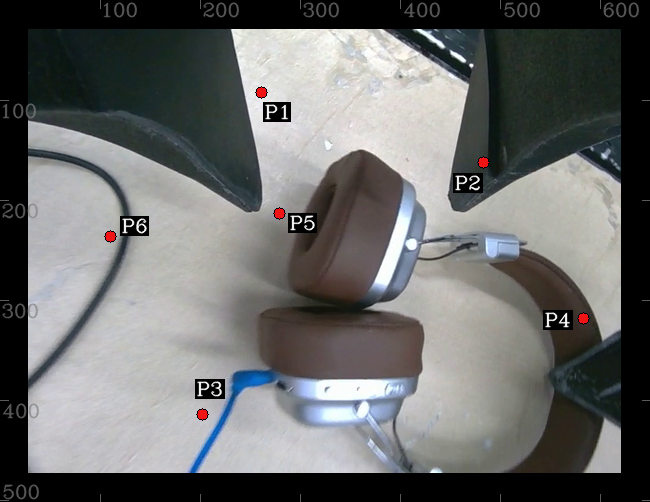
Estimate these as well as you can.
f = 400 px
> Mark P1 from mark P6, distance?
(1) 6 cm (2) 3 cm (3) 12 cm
(3) 12 cm
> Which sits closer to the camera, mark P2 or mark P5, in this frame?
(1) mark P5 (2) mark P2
(2) mark P2
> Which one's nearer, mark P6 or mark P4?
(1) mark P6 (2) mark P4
(1) mark P6
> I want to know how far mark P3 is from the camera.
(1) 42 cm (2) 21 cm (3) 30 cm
(2) 21 cm
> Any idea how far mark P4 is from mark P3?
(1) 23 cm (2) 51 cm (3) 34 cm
(1) 23 cm
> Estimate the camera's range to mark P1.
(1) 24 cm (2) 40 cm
(1) 24 cm
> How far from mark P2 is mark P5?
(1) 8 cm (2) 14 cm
(2) 14 cm
